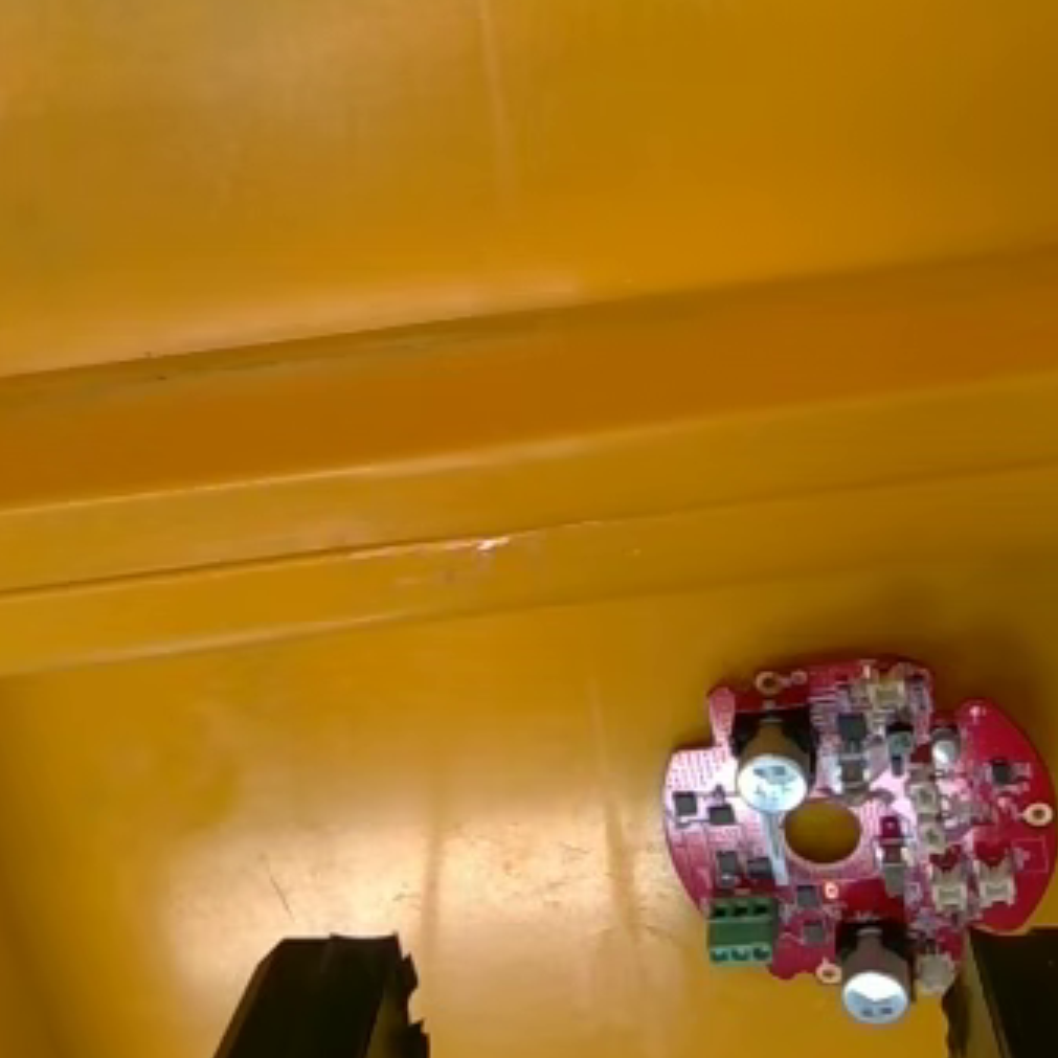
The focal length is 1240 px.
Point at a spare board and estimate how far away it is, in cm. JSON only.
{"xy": [858, 842], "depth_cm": 29.0}
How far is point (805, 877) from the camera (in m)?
0.294
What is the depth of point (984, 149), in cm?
24.8
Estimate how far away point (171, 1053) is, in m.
0.313
